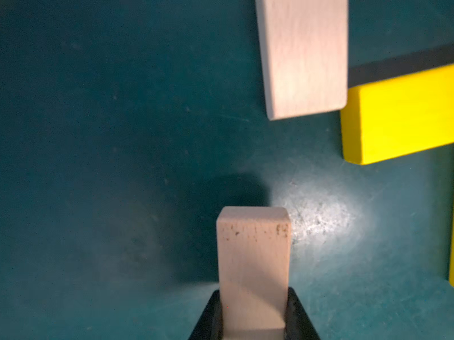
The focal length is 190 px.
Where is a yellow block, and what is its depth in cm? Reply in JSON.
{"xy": [409, 114], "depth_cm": 7.7}
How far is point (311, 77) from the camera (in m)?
0.065
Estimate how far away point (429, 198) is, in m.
0.102
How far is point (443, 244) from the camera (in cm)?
11.2
